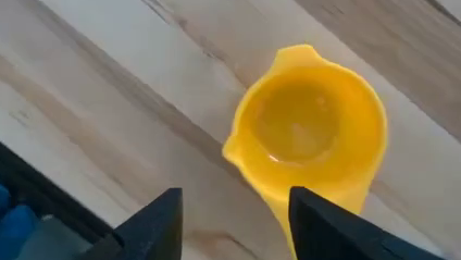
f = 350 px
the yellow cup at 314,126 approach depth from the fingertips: 10 cm.
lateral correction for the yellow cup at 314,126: 5 cm to the right.
